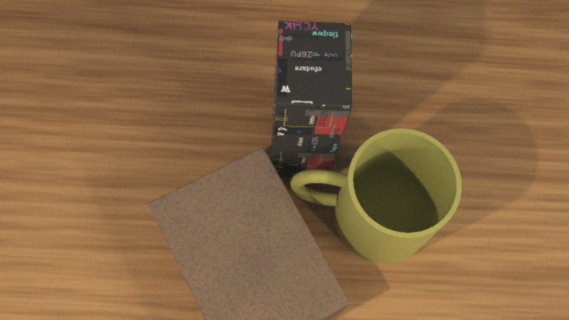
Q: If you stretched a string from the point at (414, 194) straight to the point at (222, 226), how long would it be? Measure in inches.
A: 6.6
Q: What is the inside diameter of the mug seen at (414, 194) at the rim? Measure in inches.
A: 2.9
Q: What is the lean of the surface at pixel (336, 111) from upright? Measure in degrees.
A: 0
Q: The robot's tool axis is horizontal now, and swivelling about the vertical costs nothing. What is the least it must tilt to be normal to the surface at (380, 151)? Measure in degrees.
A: 0
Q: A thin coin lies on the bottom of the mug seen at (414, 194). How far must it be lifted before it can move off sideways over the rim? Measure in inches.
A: 3.5
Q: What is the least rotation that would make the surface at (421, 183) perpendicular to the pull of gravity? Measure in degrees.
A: 90
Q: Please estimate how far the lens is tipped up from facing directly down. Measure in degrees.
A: 19
